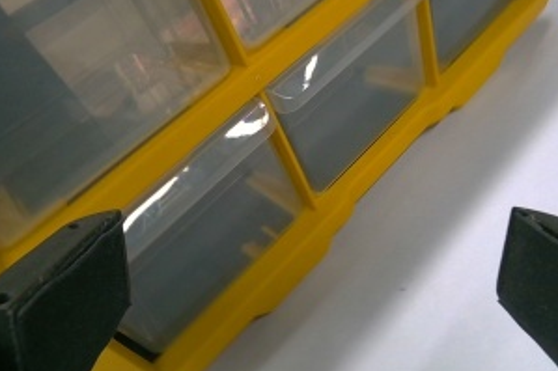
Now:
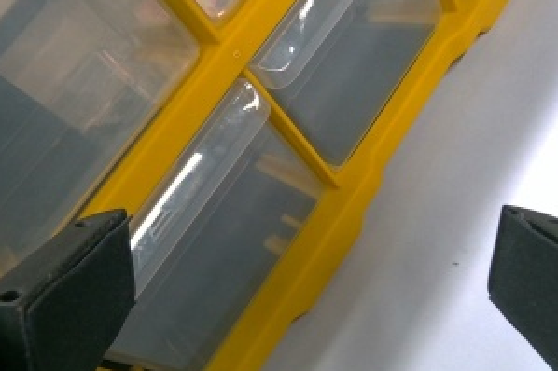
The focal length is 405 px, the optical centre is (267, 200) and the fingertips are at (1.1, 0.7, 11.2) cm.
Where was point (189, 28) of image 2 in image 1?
[225, 49]
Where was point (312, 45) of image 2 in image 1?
[317, 85]
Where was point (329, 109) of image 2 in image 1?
[321, 142]
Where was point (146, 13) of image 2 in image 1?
[185, 29]
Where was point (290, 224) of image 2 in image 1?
[267, 234]
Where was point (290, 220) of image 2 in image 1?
[268, 231]
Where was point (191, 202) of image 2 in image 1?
[179, 203]
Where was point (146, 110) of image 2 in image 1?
[166, 112]
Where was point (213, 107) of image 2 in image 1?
[228, 117]
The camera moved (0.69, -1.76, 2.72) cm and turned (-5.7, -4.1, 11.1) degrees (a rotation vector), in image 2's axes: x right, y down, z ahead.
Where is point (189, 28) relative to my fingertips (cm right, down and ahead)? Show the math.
Match in image 1: (225, 49)
Lens distortion: small
Corrected for the turn = (225, 49) rotated by (5.7, 4.1, -11.1) degrees = (220, 11)
Disparity in x = 220 - 189 = 31 px
Pixels from centre = 220 - 267 = -47 px
Depth = (focal length * move right - pixels from centre * move ahead) / disparity = (405 * 0.69 - (-47) * 2.72) / 31 = (279.45 - (-127.84)) / 31 = 407.29 / 31 = 13.1 cm
Right of the camera = (x - centre x) * depth / focal length = (189 - 267) * 13.1 / 405 = -2.5 cm
Down from the camera = (y - centre y) * depth / focal length = (28 - 200) * 13.1 / 405 = -5.6 cm
From the fingertips = (right, down, depth) - fingertips = (-2.5, -5.6, 13.1) - (1.1, 0.7, 11.2) = (-3.6, -6.3, 1.9) cm
Would closing now pinch that exact spot? no
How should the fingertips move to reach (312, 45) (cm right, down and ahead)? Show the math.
Match in image 1: (317, 85)
Lens distortion: small
Corrected for the turn = (317, 85) rotated by (5.7, 4.1, -11.1) degrees = (321, 28)
Disparity in y = 28 - 45 = -17 px
Pixels from centre = 28 - 200 = -172 px
Depth = (focal length * move down - pixels from centre * move ahead) / disparity = (405 * (-1.76) - (-172) * 2.72) / (-17) = (-712.8 - (-467.84)) / (-17) = -244.96 / (-17) = 14.4 cm
Right of the camera = (x - centre x) * depth / focal length = (312 - 267) * 14.4 / 405 = 1.6 cm
Down from the camera = (y - centre y) * depth / focal length = (45 - 200) * 14.4 / 405 = -5.5 cm
From the fingertips = (right, down, depth) - fingertips = (1.6, -5.5, 14.4) - (1.1, 0.7, 11.2) = (0.5, -6.2, 3.2) cm
Would closing now pinch that exact spot? no
